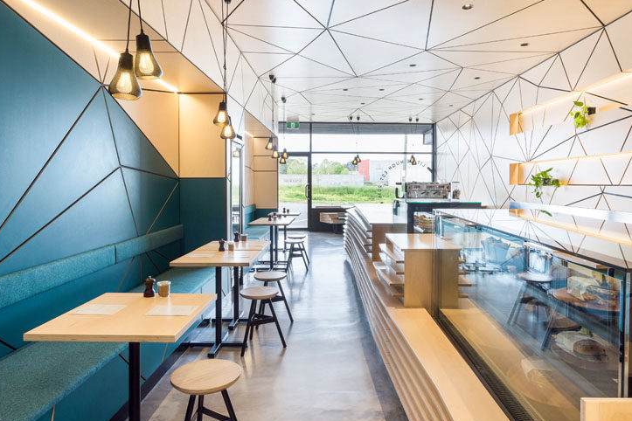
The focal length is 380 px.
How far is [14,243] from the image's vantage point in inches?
104

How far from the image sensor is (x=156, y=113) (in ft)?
16.0

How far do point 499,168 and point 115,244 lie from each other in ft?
23.2

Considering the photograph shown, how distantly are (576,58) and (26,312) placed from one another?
22.7ft

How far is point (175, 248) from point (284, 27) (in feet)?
10.8

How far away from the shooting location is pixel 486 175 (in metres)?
8.33

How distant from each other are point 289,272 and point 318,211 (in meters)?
5.57

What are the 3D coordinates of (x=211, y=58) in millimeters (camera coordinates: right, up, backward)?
(-1273, 1871, -4696)

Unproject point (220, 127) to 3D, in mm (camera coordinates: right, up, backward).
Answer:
(-1332, 1156, -5340)

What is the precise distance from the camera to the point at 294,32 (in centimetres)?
510

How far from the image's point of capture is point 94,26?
3.27 m

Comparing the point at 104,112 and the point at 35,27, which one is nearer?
the point at 35,27

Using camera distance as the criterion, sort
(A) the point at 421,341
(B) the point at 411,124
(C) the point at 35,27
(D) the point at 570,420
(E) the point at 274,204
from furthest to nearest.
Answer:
1. (B) the point at 411,124
2. (E) the point at 274,204
3. (C) the point at 35,27
4. (A) the point at 421,341
5. (D) the point at 570,420

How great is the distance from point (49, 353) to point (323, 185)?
1040cm

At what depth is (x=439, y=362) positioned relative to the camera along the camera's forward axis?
1.99 m

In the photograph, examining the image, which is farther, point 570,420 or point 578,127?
point 578,127

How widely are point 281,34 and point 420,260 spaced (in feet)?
12.7

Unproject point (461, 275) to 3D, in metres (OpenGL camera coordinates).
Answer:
(0.95, -0.42, -2.40)

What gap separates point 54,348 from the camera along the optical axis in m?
2.54

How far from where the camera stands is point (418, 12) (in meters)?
4.44

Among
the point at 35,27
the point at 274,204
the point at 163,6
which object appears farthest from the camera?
the point at 274,204

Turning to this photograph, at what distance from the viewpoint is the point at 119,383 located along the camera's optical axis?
105 inches

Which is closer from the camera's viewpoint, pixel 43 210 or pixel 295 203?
pixel 43 210
